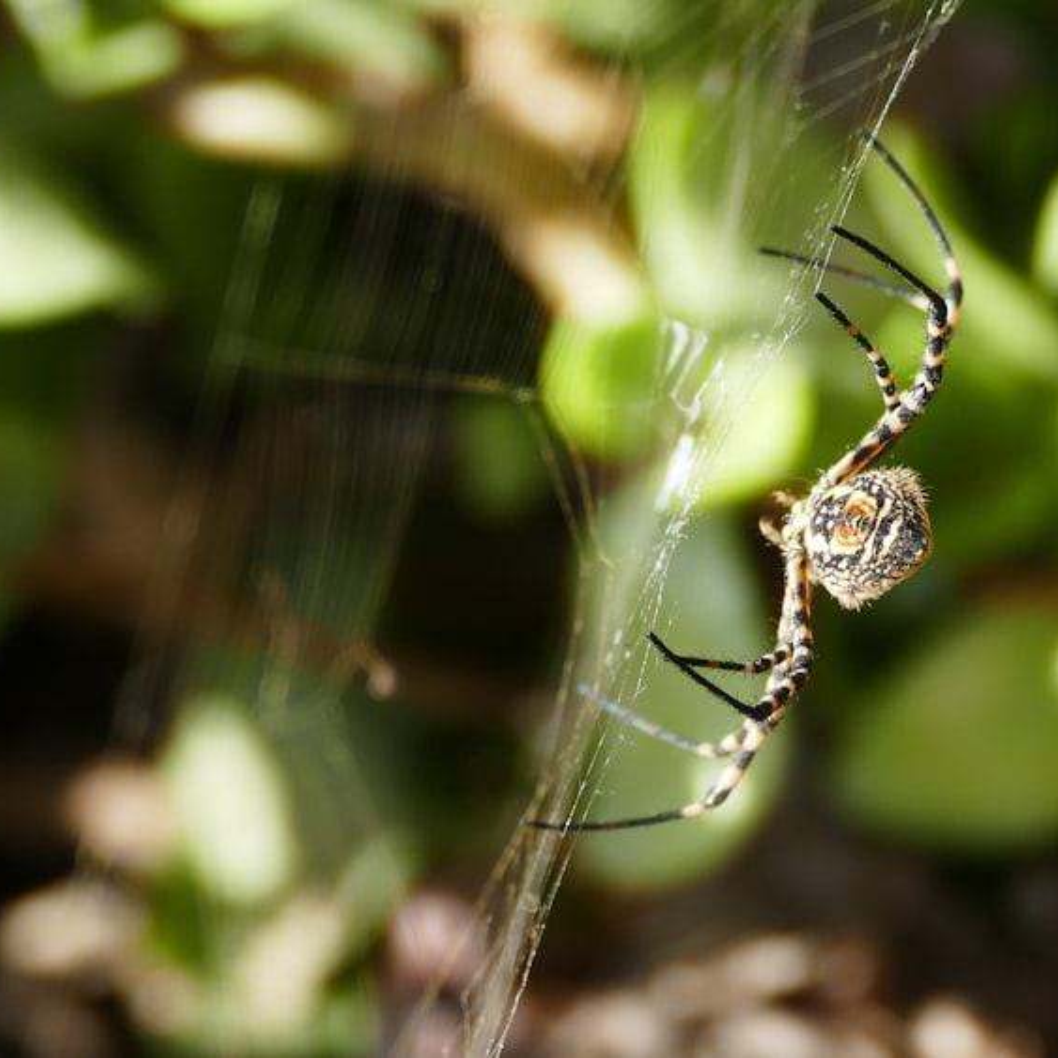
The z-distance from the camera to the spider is 0.20 metres.
